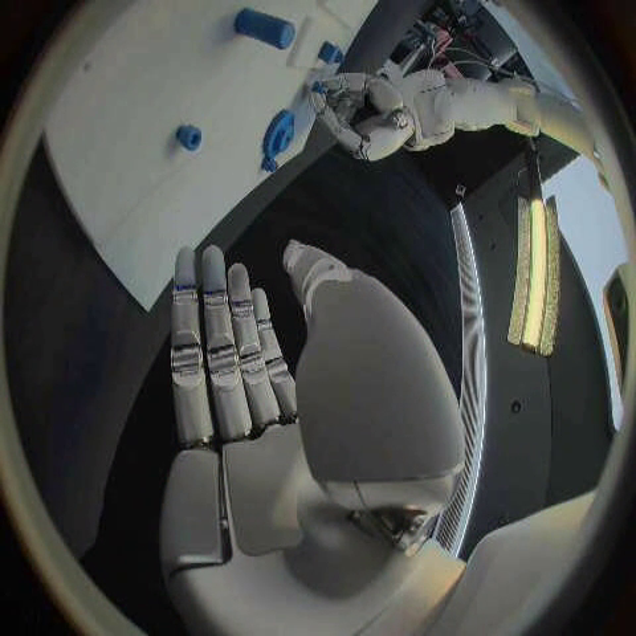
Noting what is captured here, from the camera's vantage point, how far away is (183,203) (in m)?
0.131

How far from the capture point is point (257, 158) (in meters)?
0.208

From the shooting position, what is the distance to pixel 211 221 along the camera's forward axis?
19.9 cm

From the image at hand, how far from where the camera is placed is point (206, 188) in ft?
0.496

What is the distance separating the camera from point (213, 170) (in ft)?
0.476

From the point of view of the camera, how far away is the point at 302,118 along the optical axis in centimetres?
23.8

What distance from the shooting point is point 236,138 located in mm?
143

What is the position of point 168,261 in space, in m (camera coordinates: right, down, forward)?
(-0.160, -0.049, 0.155)

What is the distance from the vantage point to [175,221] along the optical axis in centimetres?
13.4

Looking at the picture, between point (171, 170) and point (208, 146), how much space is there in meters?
0.042

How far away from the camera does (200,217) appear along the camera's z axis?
17.2cm

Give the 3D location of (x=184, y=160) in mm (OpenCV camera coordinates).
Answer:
(-106, -104, 102)

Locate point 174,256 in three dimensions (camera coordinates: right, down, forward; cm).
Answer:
(-15.9, -5.6, 16.3)
